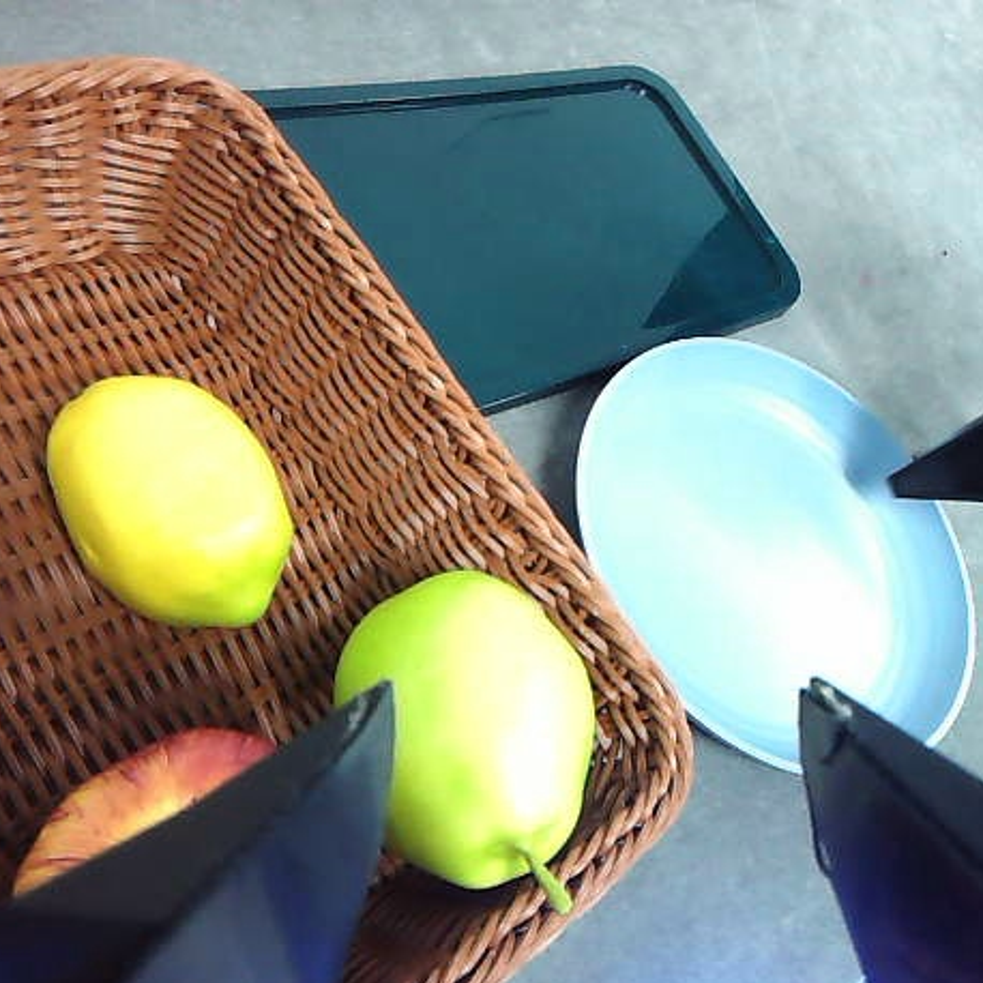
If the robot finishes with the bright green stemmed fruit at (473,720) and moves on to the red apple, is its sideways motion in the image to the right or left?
left

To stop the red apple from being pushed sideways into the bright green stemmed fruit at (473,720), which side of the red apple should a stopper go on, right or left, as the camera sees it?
right

